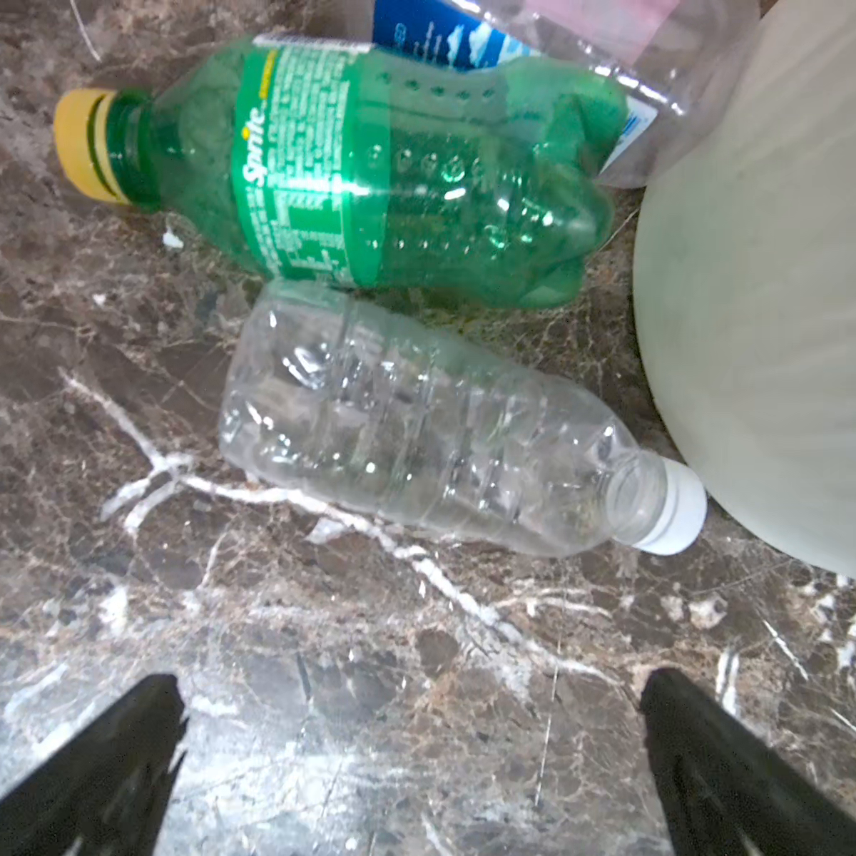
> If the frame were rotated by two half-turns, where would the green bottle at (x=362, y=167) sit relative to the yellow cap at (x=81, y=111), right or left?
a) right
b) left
a) right
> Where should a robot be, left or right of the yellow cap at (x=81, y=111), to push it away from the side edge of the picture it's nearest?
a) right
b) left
b) left
